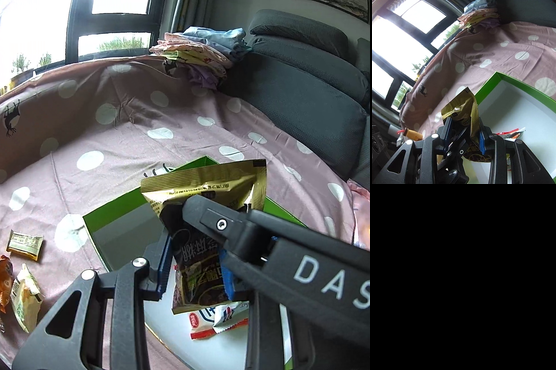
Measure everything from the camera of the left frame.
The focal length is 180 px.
Camera-to-green box at column 107, row 210 range? Answer: 190 mm
For this image, determine the depth of the spot at pixel column 262, row 188. Answer: 111 mm
For this image, determine the depth of the pink polka-dot sheet at column 112, row 136. Answer: 420 mm
Could you estimate how far the spot at pixel column 254, row 189 is from the camera? Answer: 112 mm
Is it the spot at pixel column 67, row 184 or the spot at pixel column 216, row 38 that's closer to the camera? Answer: the spot at pixel column 67, row 184
Depth of the spot at pixel column 244, row 165 from the viewer? Answer: 113 mm
